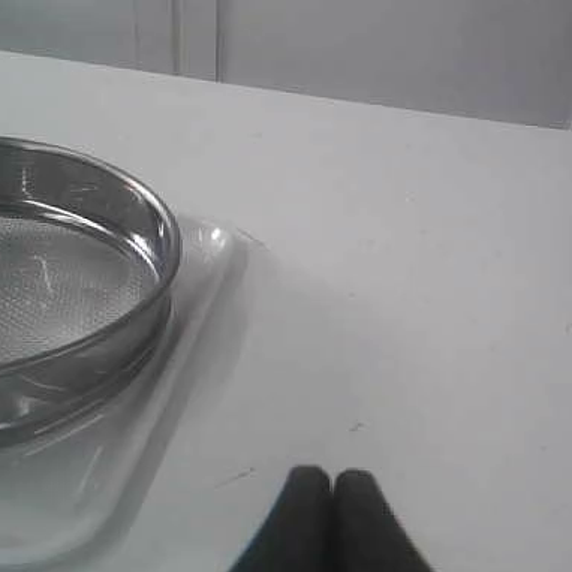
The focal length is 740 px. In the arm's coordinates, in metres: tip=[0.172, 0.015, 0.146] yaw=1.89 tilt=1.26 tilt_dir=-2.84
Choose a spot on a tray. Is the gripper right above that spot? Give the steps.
Tray: pixel (80, 496)
Where the gripper would land: below the picture
Gap right in the picture ≈ -0.092 m
Gap up in the picture ≈ 0.121 m
Picture right, in the arm's axes = (cos(yaw), sin(yaw)) = (cos(1.89), sin(1.89)) = (-0.314, 0.949)
Picture up, in the arm's axes = (-sin(yaw), cos(yaw)) = (-0.949, -0.314)
Move = gap right × picture right + gap up × picture up = -0.092 × (-0.314, 0.949) + 0.121 × (-0.949, -0.314) = (-0.086, -0.125) m
New position = tip + move = (0.172, 0.015) + (-0.086, -0.125) = (0.086, -0.110) m
Length of the move = √((-0.086)² + (-0.125)²) = 0.152 m
Lined up (within 0.02 m)? 0.152 ≥ 0.02, so no
